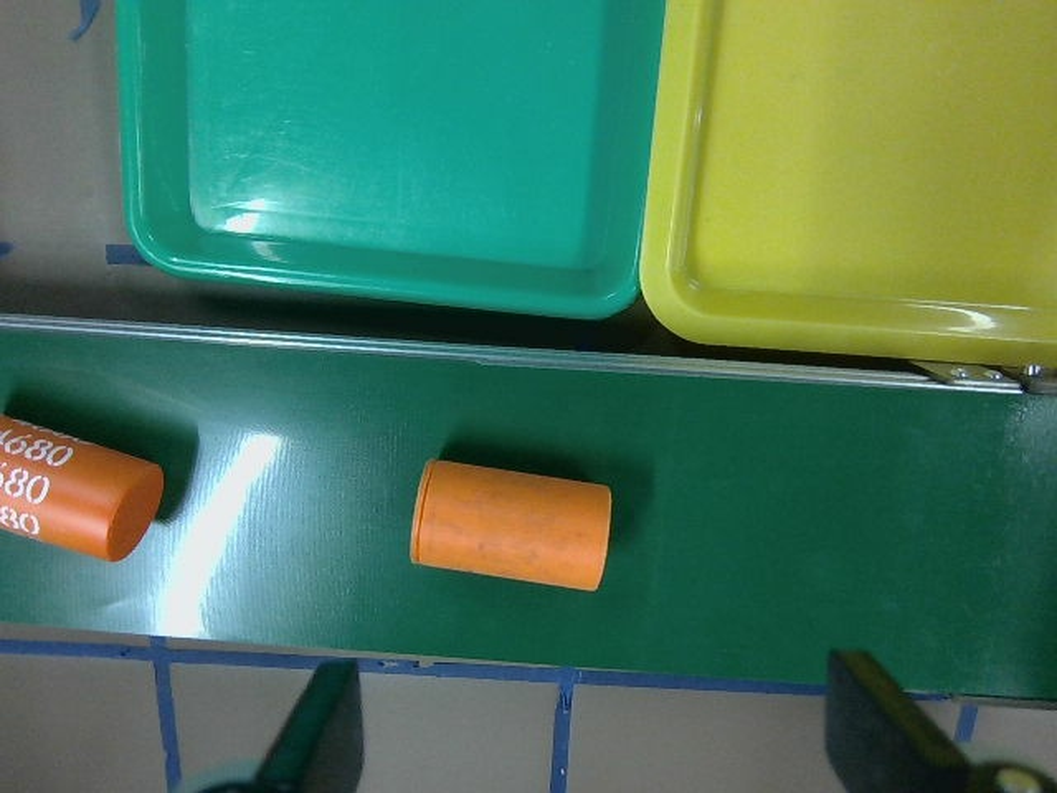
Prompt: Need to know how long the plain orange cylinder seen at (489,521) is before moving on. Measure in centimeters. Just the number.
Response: 8.0

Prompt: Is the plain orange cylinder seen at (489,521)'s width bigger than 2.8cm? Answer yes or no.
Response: yes

